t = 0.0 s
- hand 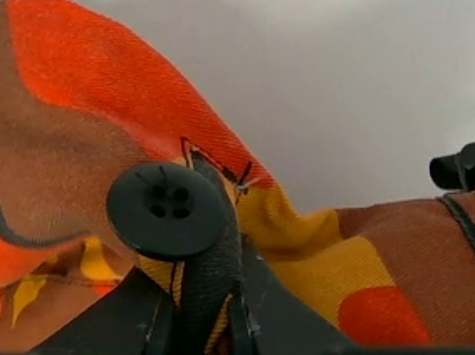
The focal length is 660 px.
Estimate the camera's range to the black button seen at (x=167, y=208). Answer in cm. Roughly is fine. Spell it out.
eleven centimetres
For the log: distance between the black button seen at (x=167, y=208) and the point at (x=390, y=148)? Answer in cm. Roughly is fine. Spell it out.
eighteen centimetres
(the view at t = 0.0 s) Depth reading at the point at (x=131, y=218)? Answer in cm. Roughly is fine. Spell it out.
eleven centimetres
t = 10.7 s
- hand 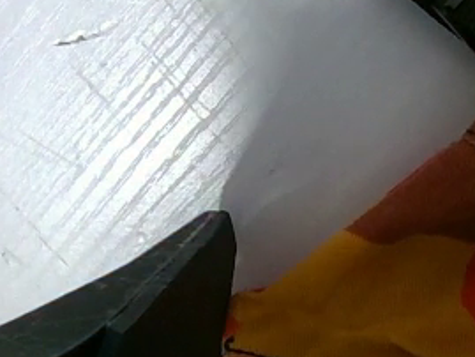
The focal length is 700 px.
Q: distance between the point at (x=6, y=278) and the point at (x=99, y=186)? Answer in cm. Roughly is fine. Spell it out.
three centimetres
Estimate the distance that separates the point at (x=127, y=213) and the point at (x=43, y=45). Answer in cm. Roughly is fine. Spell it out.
four centimetres
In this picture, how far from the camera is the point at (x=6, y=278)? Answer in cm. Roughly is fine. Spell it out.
seventeen centimetres
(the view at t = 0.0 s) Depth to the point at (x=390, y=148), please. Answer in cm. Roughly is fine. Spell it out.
twenty-eight centimetres
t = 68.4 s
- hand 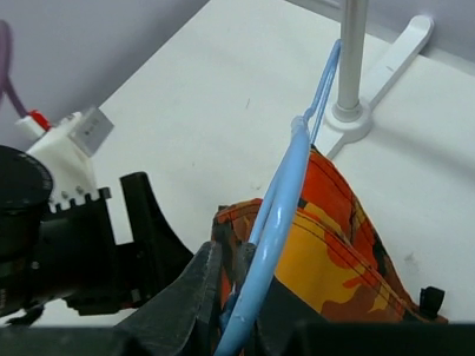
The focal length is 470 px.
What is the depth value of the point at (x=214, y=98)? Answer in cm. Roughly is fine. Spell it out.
sixty-six centimetres
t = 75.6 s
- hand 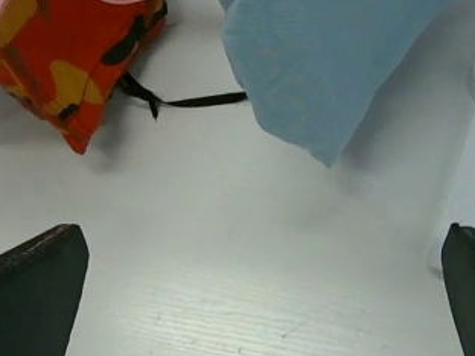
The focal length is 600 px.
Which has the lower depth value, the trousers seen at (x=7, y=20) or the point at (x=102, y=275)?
the trousers seen at (x=7, y=20)
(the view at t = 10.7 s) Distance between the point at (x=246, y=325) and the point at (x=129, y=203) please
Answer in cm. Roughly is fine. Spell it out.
four centimetres
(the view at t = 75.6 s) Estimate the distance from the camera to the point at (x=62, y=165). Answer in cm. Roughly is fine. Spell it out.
fifty-six centimetres
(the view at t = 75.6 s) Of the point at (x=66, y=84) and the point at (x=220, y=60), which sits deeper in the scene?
the point at (x=220, y=60)
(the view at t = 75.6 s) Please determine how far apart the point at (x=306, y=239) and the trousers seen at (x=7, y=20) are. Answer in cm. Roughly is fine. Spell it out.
twenty-eight centimetres
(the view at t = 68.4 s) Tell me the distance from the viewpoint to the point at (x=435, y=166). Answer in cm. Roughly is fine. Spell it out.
fifty-four centimetres
